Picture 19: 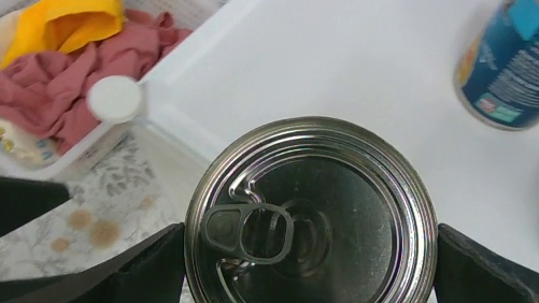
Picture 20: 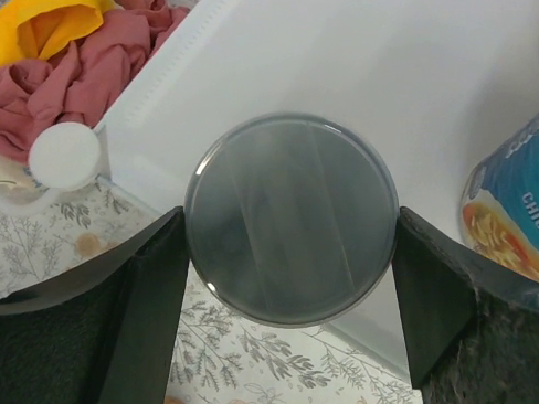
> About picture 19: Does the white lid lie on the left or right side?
left
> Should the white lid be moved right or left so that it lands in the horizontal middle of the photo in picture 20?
right
